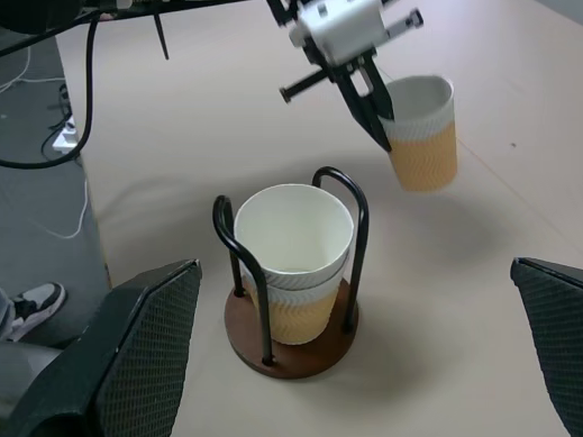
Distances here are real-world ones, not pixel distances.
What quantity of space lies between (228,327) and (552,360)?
27.3 cm

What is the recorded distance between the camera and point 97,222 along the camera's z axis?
16.54 inches

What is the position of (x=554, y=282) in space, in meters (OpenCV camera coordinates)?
(0.052, 0.013, 0.085)

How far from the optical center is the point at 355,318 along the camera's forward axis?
0.340m

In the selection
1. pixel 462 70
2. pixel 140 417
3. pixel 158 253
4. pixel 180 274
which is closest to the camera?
pixel 140 417

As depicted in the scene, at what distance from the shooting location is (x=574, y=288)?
0.255 ft

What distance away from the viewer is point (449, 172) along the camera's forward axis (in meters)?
0.386

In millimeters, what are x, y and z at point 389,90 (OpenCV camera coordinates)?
(83, -108, 377)

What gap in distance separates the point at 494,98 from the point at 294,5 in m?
0.346

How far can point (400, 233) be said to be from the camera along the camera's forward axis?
0.404 m

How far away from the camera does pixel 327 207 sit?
277 millimetres

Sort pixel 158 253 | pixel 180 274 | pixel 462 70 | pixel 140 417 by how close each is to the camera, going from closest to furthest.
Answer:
1. pixel 140 417
2. pixel 180 274
3. pixel 158 253
4. pixel 462 70

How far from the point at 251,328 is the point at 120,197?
0.200 m

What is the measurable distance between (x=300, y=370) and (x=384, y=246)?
0.454ft

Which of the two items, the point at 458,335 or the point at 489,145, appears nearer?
the point at 458,335

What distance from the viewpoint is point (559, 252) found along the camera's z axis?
0.394 metres

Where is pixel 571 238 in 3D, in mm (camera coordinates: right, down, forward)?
(264, 19, 405)

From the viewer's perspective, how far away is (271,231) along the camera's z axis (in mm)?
286

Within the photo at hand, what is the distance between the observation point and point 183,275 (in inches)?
3.69

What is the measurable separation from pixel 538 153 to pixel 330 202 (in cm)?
34.3

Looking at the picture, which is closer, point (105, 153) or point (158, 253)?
point (158, 253)

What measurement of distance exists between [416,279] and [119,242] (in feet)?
0.856
